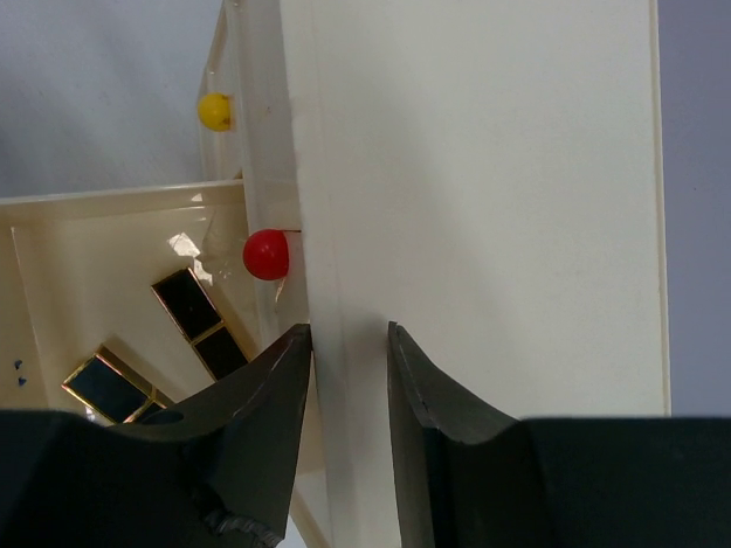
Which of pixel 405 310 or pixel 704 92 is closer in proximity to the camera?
pixel 405 310

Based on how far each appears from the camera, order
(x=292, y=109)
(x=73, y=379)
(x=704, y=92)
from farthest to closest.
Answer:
1. (x=704, y=92)
2. (x=73, y=379)
3. (x=292, y=109)

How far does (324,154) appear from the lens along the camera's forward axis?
13.9 cm

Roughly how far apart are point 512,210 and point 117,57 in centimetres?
30.5

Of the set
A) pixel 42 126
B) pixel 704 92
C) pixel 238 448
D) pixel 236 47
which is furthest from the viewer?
pixel 704 92

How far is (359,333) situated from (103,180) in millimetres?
268

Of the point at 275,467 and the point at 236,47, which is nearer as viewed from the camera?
the point at 275,467

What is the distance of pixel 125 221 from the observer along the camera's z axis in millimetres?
265

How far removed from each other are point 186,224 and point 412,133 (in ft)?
0.574

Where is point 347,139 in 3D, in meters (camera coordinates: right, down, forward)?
(-0.005, -0.042, 0.143)

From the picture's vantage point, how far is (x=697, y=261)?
36.8 cm

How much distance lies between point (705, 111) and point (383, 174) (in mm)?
399

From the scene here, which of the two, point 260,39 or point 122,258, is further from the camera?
point 122,258

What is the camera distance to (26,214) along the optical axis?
0.236 m

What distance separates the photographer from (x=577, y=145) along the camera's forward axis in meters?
0.184

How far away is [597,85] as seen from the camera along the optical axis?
7.40 inches

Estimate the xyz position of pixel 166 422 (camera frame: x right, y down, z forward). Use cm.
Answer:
(-3.1, 2.3, 7.0)

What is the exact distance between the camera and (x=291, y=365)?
113 mm

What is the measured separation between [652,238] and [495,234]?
3.49 inches

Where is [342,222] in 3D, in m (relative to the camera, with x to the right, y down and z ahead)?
(-0.007, -0.016, 0.142)

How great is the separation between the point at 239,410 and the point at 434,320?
0.093 metres

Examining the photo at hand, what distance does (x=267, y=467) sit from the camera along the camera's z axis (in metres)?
0.086

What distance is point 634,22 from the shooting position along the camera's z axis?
0.635ft
